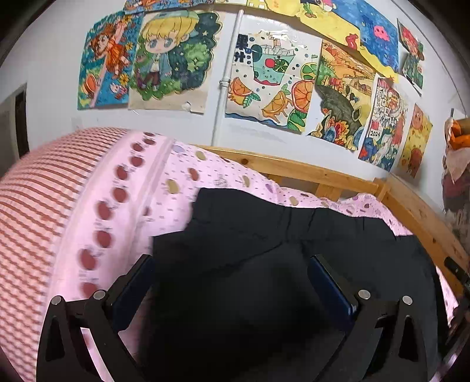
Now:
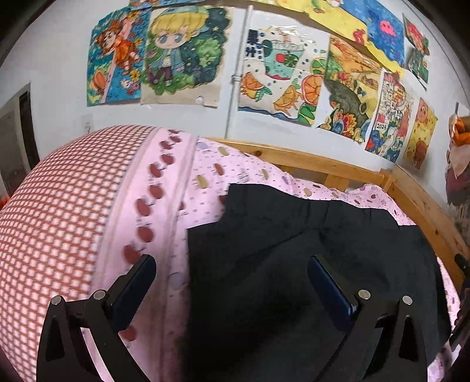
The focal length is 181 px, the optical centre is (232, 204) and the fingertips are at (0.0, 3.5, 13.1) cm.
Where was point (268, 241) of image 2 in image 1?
[242, 253]
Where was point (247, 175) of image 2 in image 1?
[225, 181]
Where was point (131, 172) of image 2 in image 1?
[97, 173]
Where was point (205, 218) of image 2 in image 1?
[173, 226]
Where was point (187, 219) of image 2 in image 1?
[152, 226]
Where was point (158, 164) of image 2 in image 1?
[125, 165]
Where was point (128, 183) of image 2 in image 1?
[92, 184]
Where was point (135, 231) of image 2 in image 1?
[93, 235]
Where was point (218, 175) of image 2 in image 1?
[192, 180]
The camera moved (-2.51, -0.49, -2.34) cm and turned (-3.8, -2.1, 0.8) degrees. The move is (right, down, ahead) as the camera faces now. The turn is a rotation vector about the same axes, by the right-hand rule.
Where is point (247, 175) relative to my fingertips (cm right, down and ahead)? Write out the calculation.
Same point in image 1: (225, 181)
Lens distortion: small
Corrected for the turn = (225, 181) rotated by (3.8, 2.1, -0.8) degrees = (231, 169)
Shift in x = 231 − 247 = -16 px
Pixels from centre = 231 − 232 = -1 px
Depth = (focal length × move right − pixels from centre × move ahead) ÷ shift = (181 × (-2.51) − (-1) × (-2.34)) ÷ (-16) = (-454.31 − 2.34) ÷ (-16) = -456.65 ÷ (-16) = 28.5 cm
Right of the camera = (x − centre x) × depth ÷ focal length = (247 − 232) × 28.5 ÷ 181 = 2.4 cm
Down from the camera = (y − centre y) × depth ÷ focal length = (175 − 204) × 28.5 ÷ 181 = -4.6 cm
From the fingertips = (right, down, depth) − fingertips = (2.4, -4.6, 28.5) − (0.0, 3.5, 13.1) = (2.4, -8.1, 15.4) cm
If I closed now, would that point be between the fingertips? no
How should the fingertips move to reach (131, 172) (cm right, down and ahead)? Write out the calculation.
Same point in image 1: (97, 173)
Lens distortion: too large to triangulate
Depth ≈ 17.4 cm
Right of the camera ≈ -11.0 cm
Down from the camera ≈ -3.5 cm
From the fingertips = (right, down, depth) − fingertips = (-11.0, -3.5, 17.4) − (0.0, 3.5, 13.1) = (-11.0, -7.0, 4.3) cm
If I closed now, would that point be between the fingertips? no
